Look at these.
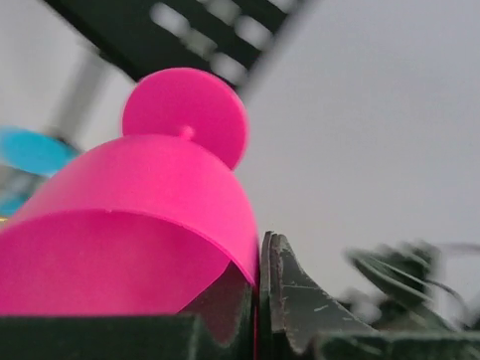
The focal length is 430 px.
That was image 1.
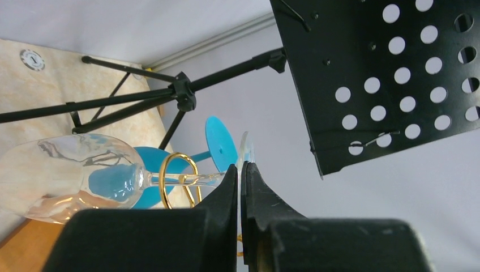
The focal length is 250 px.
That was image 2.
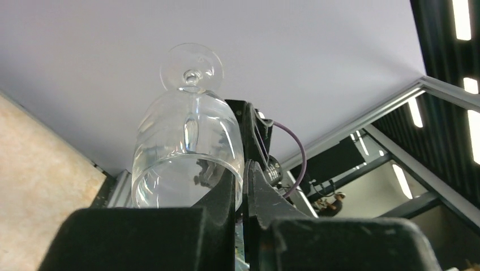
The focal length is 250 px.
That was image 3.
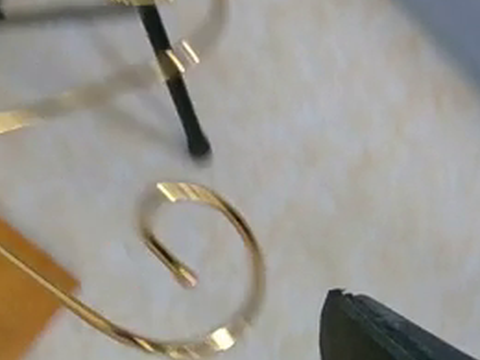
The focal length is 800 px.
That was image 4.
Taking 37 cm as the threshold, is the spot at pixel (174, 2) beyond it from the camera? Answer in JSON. {"value": true}
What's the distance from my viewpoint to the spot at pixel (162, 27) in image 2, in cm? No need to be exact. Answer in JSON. {"value_cm": 61}
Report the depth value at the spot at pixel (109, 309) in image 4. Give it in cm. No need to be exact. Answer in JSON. {"value_cm": 57}
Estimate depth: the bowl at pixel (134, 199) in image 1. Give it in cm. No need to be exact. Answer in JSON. {"value_cm": 10}
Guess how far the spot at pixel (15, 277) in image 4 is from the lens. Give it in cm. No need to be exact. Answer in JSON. {"value_cm": 54}
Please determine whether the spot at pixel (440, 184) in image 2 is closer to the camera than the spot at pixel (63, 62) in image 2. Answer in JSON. {"value": false}
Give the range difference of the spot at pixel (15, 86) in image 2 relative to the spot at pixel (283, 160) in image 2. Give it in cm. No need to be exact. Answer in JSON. {"value_cm": -44}
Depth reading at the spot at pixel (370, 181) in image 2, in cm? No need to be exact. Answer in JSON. {"value_cm": 81}
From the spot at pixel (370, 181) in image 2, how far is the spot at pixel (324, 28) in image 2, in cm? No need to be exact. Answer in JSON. {"value_cm": 64}
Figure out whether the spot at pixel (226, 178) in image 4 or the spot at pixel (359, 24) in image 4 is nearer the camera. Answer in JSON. {"value": "spot at pixel (226, 178) in image 4"}
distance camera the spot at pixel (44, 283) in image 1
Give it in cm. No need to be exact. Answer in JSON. {"value_cm": 14}
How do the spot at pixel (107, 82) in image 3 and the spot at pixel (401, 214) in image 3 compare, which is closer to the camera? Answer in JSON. {"value": "spot at pixel (107, 82) in image 3"}
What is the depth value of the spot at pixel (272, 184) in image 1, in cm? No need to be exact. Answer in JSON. {"value_cm": 92}
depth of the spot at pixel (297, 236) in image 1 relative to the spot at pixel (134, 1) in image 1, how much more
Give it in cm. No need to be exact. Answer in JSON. {"value_cm": 43}
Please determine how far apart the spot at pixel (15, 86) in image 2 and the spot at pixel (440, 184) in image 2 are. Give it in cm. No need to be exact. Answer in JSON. {"value_cm": 110}
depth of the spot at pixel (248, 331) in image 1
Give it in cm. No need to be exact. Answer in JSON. {"value_cm": 7}
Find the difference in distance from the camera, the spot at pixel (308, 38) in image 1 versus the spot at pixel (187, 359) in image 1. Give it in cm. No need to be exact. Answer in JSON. {"value_cm": 81}
